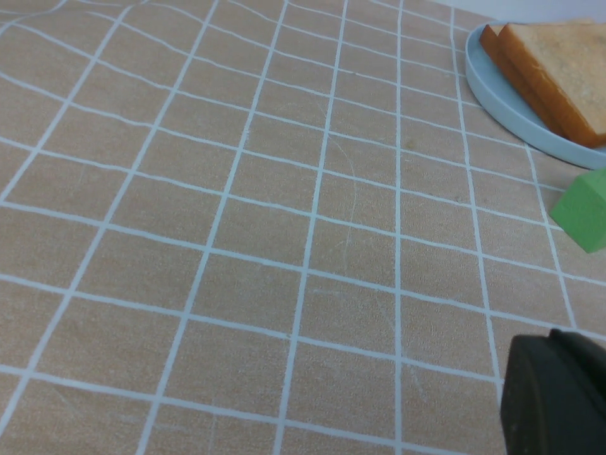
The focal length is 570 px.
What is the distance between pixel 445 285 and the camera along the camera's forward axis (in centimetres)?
29.4

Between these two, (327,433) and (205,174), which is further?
(205,174)

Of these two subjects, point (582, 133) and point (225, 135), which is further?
point (582, 133)

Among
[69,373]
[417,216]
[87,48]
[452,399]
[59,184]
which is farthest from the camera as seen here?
[87,48]

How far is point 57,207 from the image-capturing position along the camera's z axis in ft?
0.90

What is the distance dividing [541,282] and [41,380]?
0.818 ft

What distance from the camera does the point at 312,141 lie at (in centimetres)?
35.3

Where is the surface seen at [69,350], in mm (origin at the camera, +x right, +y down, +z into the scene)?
(-91, 48, 227)

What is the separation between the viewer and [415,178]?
0.35 m

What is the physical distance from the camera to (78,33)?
374 mm

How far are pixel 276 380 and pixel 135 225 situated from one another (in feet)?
0.34

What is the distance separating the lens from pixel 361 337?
0.26 metres

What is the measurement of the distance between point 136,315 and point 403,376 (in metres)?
0.12

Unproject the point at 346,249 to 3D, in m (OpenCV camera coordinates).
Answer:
(0.023, 0.011, 0.296)

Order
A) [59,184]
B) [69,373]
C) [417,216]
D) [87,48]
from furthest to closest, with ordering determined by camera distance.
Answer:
[87,48]
[417,216]
[59,184]
[69,373]

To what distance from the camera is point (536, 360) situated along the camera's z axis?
101mm

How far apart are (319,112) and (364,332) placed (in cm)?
17.0

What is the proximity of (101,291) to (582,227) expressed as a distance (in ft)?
0.88

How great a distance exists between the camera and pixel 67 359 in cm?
22.4

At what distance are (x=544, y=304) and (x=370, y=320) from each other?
10.2cm

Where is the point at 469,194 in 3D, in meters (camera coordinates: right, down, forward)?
(0.104, -0.020, 0.351)

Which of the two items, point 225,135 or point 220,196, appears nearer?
point 220,196

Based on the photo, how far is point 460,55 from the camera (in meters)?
0.48
